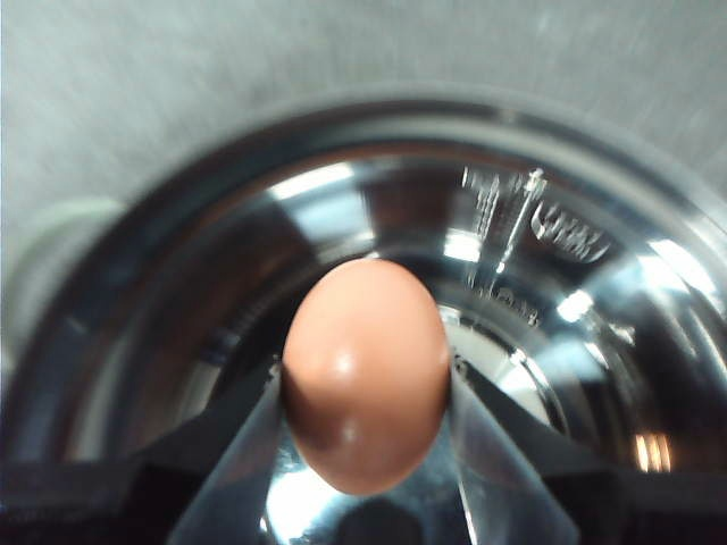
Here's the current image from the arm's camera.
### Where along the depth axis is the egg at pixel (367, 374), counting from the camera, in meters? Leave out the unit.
0.109

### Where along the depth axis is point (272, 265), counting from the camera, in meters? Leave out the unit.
0.211

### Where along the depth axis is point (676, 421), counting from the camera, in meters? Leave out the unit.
0.176

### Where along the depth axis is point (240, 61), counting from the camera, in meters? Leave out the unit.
0.356

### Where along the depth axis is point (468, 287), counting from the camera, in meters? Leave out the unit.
0.234

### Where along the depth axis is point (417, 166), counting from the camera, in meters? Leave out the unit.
0.176

